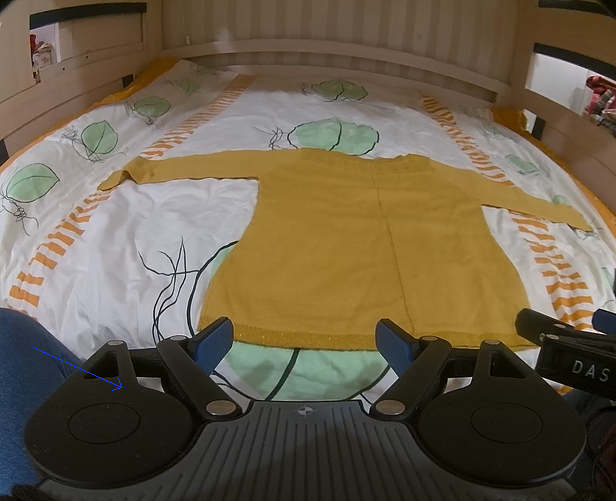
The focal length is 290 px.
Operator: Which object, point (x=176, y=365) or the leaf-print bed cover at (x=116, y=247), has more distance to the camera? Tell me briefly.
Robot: Farther: the leaf-print bed cover at (x=116, y=247)
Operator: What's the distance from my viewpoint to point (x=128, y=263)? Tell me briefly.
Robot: Looks like 12.3 inches.
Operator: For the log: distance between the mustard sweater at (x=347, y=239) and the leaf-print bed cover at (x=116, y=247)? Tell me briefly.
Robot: ~12.2 inches
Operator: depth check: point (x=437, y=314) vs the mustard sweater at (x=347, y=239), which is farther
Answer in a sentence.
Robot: The mustard sweater at (x=347, y=239) lies farther out.
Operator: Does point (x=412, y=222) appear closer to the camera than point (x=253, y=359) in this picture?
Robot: No.
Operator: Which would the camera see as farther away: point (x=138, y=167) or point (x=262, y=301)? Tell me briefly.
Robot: Point (x=138, y=167), I'd say.
